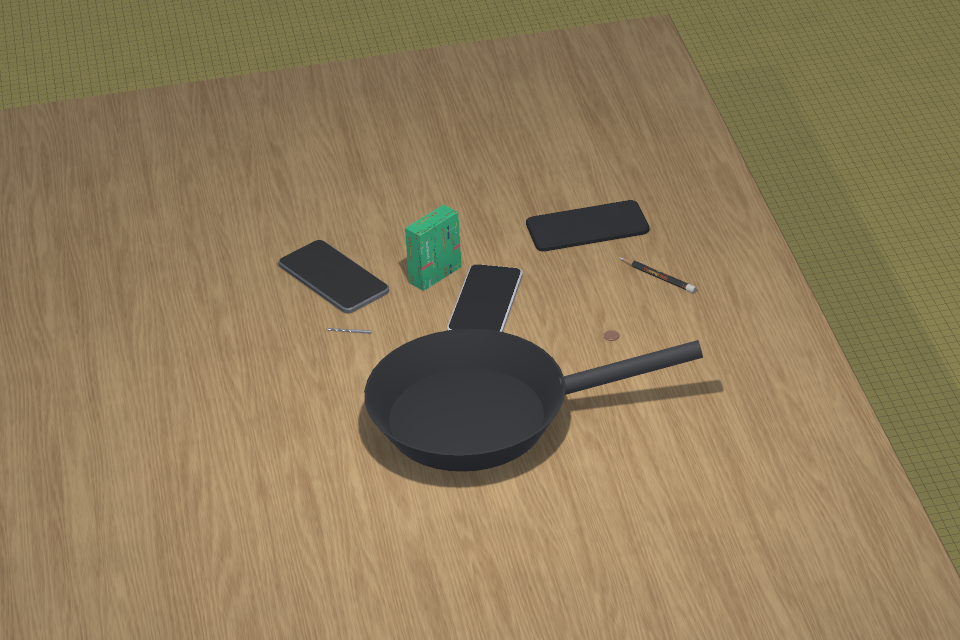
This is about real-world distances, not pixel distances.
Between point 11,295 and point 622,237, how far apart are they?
0.797 metres

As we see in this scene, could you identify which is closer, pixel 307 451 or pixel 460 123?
pixel 307 451

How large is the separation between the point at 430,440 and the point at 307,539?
21.3 cm

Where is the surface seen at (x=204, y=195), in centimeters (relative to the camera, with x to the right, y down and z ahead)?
(-37.4, -16.9, 346.8)

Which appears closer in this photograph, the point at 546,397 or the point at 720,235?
the point at 546,397

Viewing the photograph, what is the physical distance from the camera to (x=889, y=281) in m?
4.446

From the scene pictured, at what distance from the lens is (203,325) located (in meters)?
3.235

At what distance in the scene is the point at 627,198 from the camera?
3417mm

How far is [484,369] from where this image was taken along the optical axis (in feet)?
10.271

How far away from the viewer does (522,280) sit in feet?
10.762

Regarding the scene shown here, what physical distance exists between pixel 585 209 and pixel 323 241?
0.350 m

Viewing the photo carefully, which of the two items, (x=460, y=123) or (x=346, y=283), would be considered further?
(x=460, y=123)

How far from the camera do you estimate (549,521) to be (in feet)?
9.546

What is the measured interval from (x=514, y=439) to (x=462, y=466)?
8.5 centimetres

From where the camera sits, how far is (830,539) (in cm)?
286.4

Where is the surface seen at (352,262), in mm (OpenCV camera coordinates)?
(-165, -75, 3315)

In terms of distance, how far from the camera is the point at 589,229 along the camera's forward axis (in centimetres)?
335.0

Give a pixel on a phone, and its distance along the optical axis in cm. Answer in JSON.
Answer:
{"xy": [486, 298], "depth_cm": 323.9}

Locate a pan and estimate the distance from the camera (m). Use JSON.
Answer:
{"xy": [482, 394], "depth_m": 3.092}
